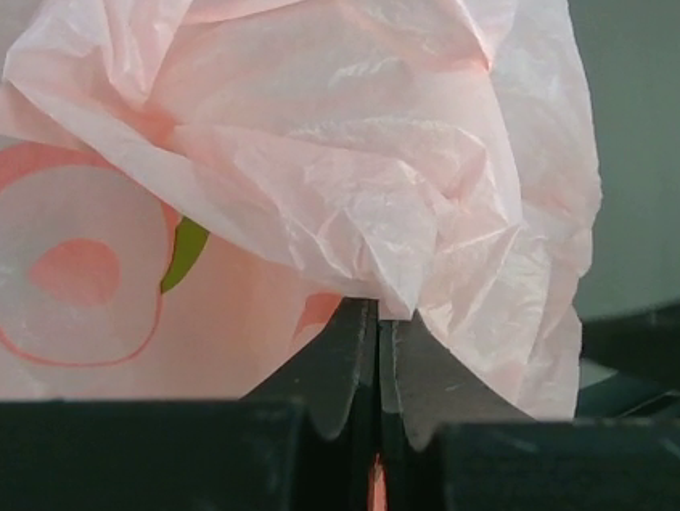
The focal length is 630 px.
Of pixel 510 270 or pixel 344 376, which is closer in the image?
pixel 344 376

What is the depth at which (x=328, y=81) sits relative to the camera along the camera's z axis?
0.448ft

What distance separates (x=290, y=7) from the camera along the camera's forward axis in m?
0.140

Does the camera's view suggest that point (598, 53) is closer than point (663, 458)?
No

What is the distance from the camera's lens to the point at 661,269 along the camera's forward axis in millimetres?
485

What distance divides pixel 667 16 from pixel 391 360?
1.744ft

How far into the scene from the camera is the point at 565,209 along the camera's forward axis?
170mm

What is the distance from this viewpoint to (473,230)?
143 millimetres

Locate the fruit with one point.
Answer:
[185,251]

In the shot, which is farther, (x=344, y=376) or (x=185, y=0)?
(x=185, y=0)

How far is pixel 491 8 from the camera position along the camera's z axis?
0.472ft

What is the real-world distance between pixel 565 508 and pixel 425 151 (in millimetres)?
112

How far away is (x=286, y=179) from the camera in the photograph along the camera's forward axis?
0.131m

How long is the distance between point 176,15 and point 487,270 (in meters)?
0.091

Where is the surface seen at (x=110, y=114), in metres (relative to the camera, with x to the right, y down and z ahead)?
(-0.050, -0.031, 0.137)

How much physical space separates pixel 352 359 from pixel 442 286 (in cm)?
5.2

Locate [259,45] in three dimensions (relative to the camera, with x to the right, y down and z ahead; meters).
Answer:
(-0.018, -0.047, 0.139)

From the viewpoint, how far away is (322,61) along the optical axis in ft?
0.451
